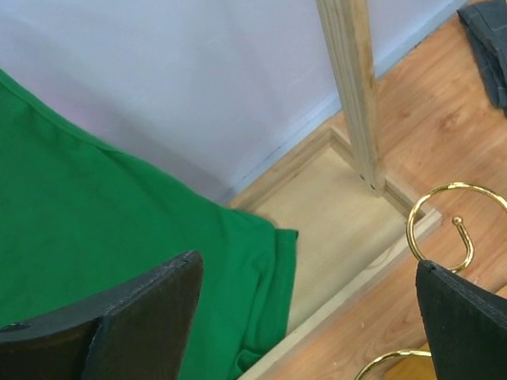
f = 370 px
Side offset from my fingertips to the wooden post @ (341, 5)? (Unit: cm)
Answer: 2.1cm to the right
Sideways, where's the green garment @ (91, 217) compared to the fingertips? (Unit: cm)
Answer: 19.5cm to the left
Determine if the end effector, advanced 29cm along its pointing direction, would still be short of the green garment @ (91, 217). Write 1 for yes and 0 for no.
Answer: 0
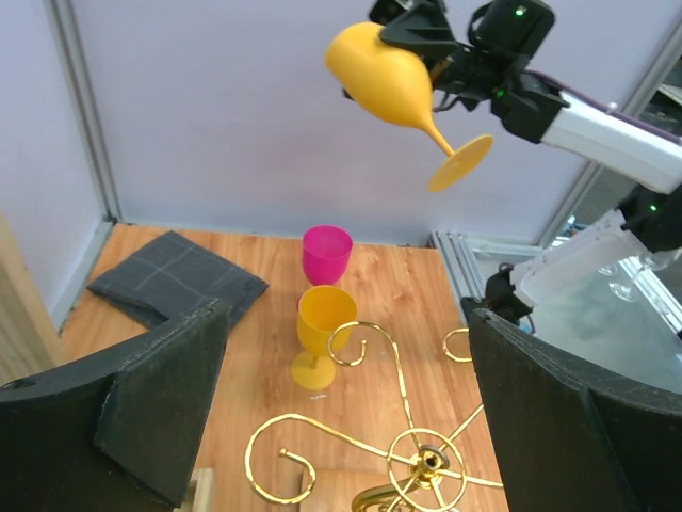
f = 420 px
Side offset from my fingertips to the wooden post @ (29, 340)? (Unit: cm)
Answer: 20.8cm to the left
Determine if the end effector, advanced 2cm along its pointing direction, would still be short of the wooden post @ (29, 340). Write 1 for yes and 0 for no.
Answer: 1
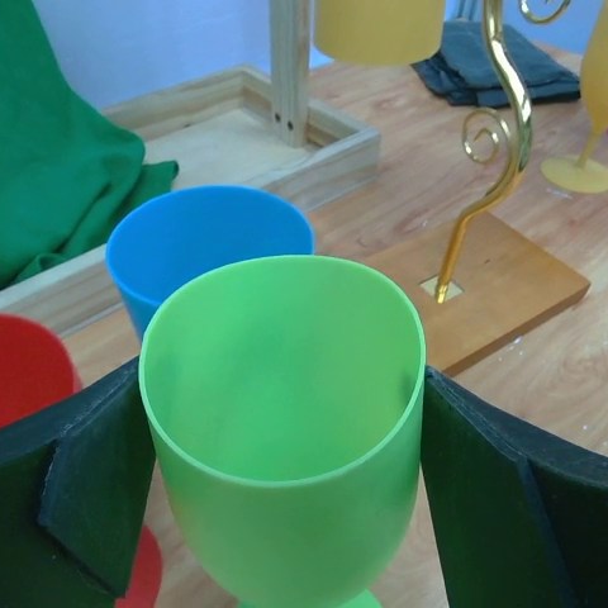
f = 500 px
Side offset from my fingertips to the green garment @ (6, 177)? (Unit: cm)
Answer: 22.4cm to the left
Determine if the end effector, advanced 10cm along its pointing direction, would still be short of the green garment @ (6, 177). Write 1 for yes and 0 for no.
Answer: 1
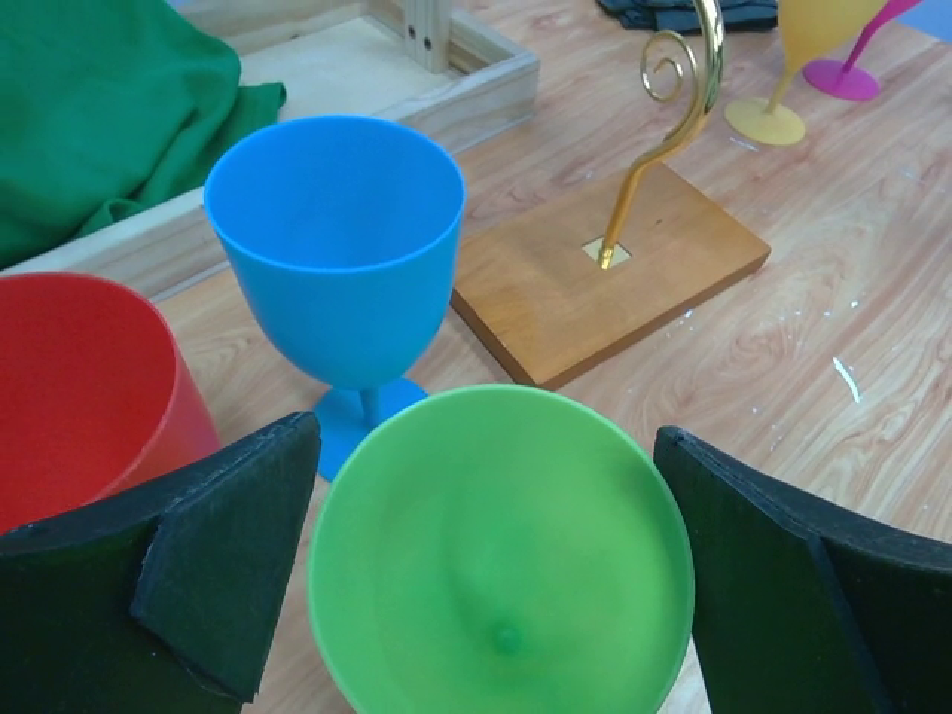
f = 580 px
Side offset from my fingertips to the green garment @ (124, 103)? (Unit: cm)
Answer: 24.5cm to the left
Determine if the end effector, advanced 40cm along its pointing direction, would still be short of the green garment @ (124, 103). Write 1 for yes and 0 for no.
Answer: 0
